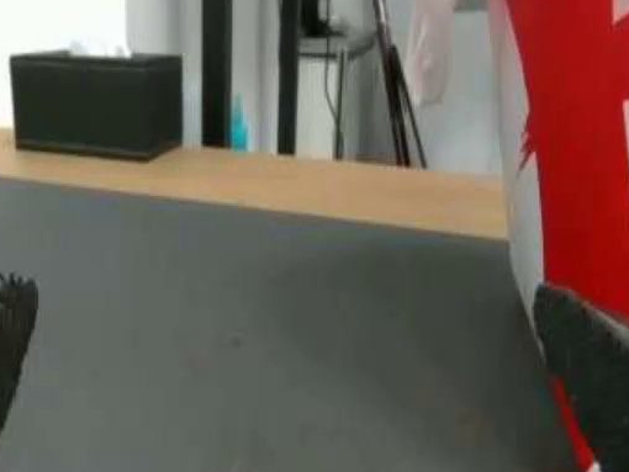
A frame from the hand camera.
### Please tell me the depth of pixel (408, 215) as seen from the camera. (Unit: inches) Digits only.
24.4

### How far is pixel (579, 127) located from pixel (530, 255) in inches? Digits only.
2.3

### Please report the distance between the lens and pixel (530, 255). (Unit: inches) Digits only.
11.3

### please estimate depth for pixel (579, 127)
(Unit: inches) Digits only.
9.5

